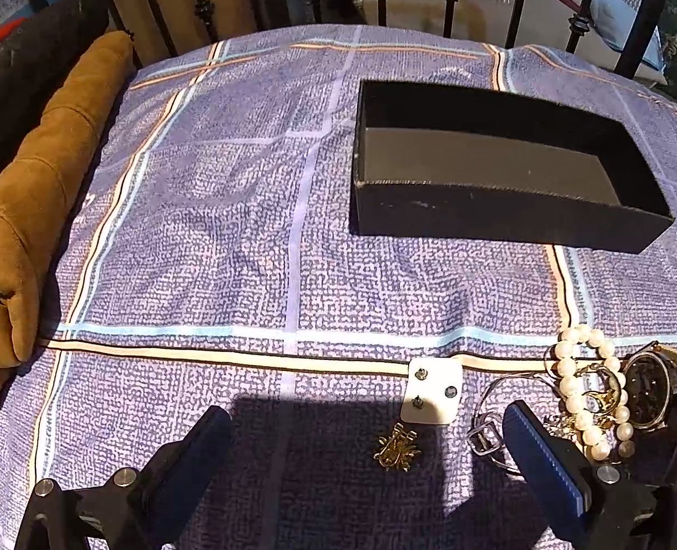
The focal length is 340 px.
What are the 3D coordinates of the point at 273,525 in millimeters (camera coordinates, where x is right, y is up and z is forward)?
(-30, -103, 111)

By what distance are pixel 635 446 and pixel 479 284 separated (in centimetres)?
12.7

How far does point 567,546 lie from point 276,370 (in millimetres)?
163

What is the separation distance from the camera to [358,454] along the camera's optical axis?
127mm

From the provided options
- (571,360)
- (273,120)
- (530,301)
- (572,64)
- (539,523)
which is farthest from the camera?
(572,64)

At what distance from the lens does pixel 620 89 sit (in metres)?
0.249

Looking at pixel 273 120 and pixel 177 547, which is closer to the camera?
pixel 177 547

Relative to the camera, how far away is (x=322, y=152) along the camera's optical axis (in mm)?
214

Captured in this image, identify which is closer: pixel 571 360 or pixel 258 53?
pixel 571 360

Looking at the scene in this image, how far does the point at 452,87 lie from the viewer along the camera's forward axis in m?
0.185

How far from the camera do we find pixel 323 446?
130mm

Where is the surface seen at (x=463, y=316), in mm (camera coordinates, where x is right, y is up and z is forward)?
(59, -19, 152)

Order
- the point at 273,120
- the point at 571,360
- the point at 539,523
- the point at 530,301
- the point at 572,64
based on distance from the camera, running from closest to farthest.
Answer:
the point at 539,523
the point at 571,360
the point at 530,301
the point at 273,120
the point at 572,64

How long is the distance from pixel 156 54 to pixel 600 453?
93.4 centimetres

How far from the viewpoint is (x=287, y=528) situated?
0.362 feet

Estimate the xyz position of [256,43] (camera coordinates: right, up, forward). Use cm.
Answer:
(-9.9, 26.8, 31.6)

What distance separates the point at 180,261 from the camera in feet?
0.605

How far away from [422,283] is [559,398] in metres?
0.091

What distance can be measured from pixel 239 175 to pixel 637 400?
27.3 cm

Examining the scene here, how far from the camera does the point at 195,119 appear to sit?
257mm

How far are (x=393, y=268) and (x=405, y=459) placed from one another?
0.301 ft

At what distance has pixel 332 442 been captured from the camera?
13.1cm

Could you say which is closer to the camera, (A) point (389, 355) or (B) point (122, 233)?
(A) point (389, 355)
